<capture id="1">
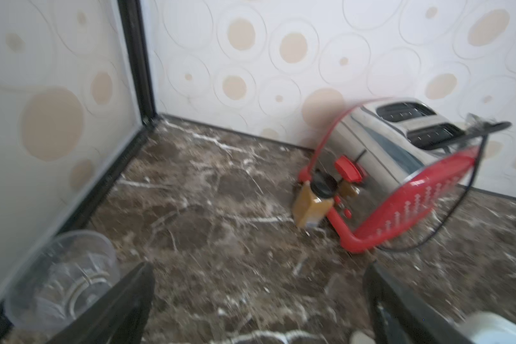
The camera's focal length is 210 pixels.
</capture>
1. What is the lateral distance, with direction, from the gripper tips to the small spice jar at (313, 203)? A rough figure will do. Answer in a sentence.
The side-to-side move that centers the gripper on the small spice jar at (313, 203) is 0.09 m to the right.
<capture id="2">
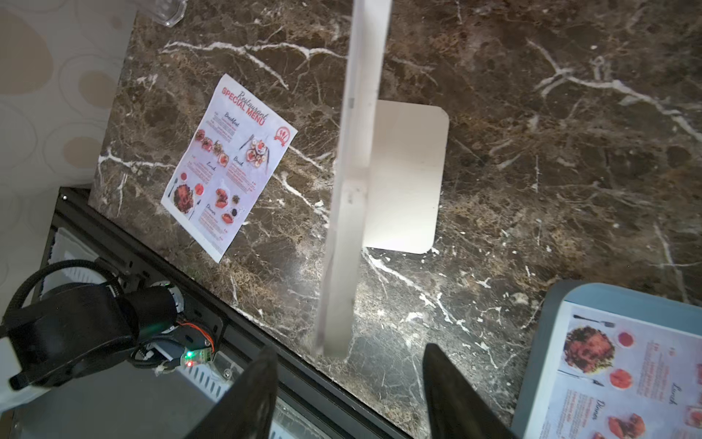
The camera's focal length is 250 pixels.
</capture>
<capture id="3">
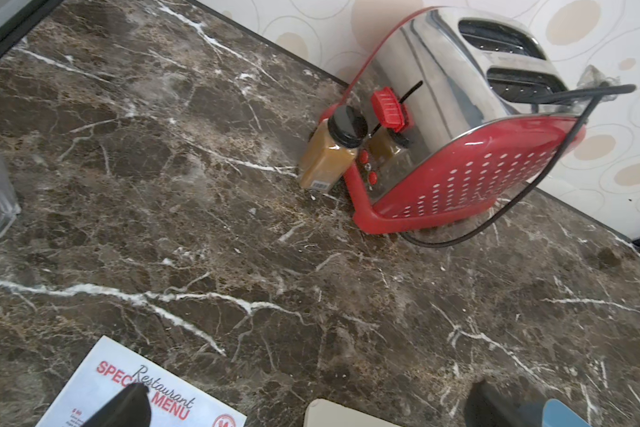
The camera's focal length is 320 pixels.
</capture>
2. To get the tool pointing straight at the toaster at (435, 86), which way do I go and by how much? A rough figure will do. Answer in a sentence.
Depth aside, aligning with the toaster at (435, 86) needs a move of 0.12 m to the right and 0.06 m up.
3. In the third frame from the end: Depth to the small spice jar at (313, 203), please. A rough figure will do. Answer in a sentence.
The depth of the small spice jar at (313, 203) is 0.34 m.
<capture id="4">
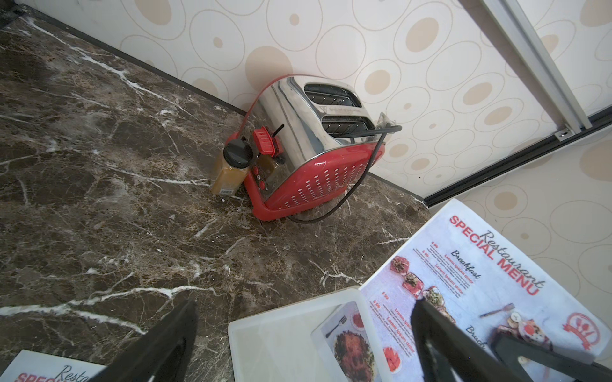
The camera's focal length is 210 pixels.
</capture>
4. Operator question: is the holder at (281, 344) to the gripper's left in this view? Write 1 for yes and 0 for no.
1
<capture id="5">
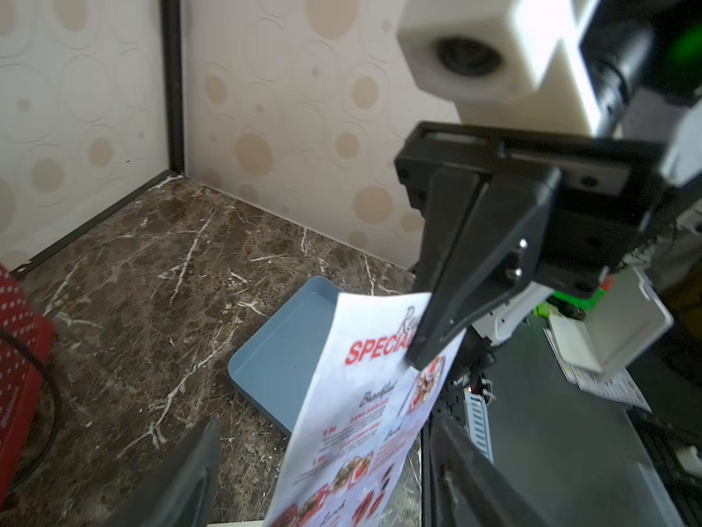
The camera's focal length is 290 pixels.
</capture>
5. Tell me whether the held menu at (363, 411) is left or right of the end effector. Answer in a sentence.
To center on the held menu at (363, 411), the arm must translate right.
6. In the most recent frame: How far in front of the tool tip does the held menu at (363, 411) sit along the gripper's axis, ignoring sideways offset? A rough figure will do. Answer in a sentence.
Moving straight along its axis, the tool tip reaches the level of the held menu at (363, 411) after 0.02 m.
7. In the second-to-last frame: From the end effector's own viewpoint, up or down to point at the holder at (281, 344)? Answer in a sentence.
For the jaws to point directly at the holder at (281, 344), the camera frame direction is down.
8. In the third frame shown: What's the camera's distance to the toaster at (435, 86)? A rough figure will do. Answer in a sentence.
Judging by eye, the toaster at (435, 86) is 0.30 m from the camera.
